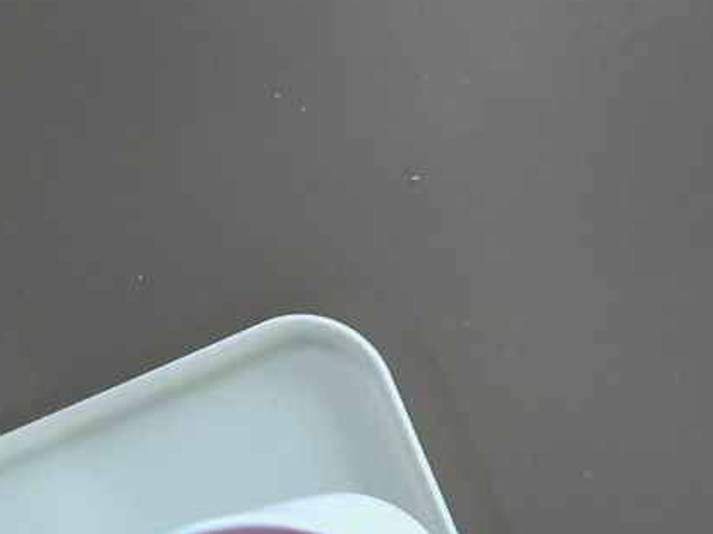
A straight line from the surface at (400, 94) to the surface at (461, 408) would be 0.118 m long.
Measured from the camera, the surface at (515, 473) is 0.280 m away.
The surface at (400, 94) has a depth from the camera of 0.295 m.
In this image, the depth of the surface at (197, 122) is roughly 0.307 m.
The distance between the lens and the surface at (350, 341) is 0.283 m.
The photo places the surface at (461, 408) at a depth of 0.284 m.
